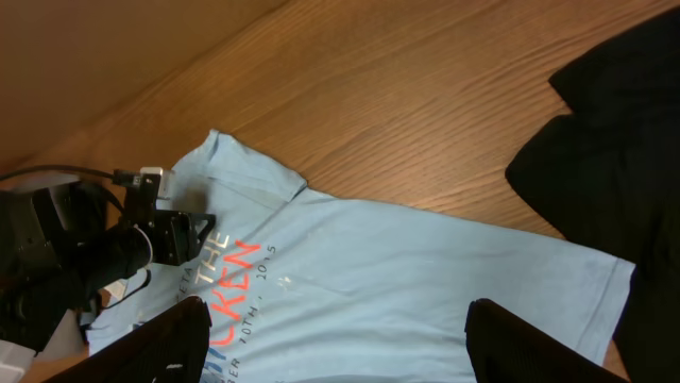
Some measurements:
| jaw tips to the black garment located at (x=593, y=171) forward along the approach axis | 0.30 m |
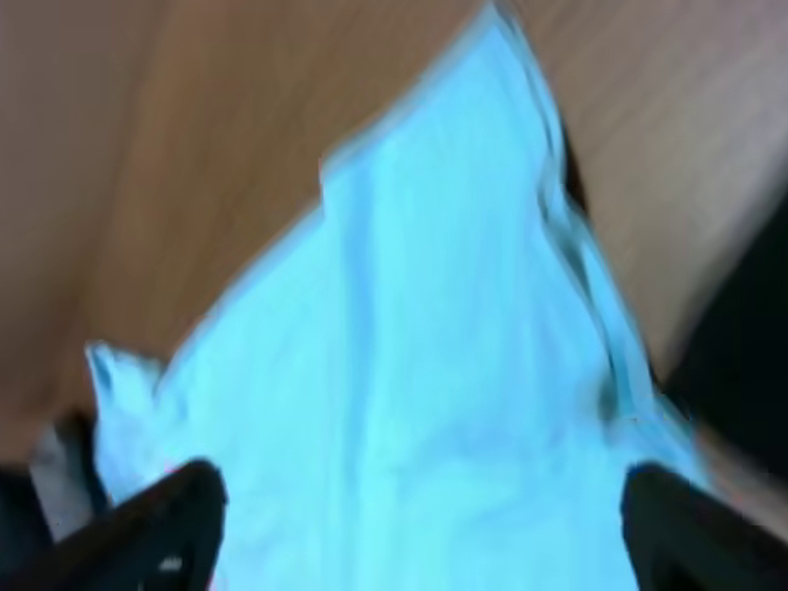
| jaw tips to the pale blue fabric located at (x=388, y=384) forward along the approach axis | 0.15 m |
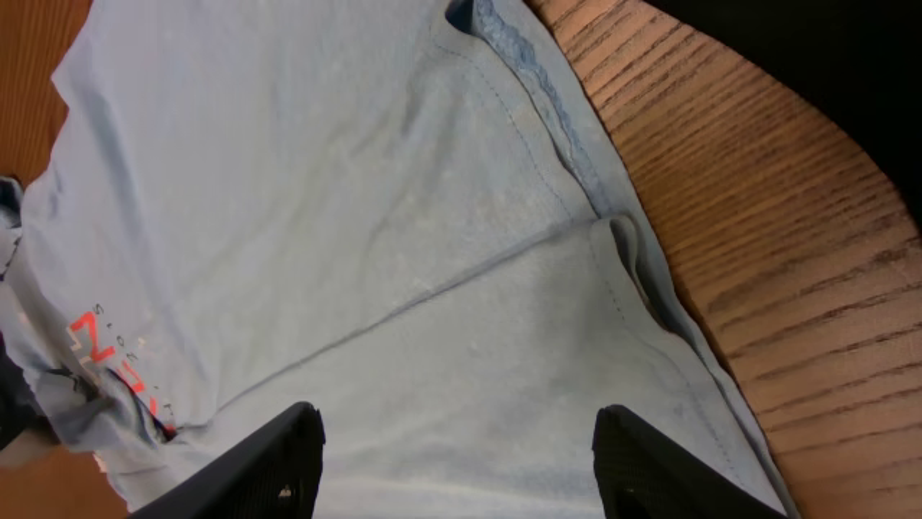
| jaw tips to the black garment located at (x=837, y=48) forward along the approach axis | 0.05 m |
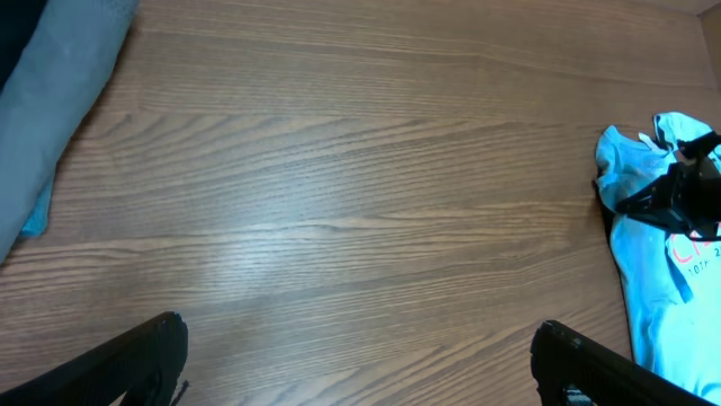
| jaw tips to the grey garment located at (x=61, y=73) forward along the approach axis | 0.23 m |
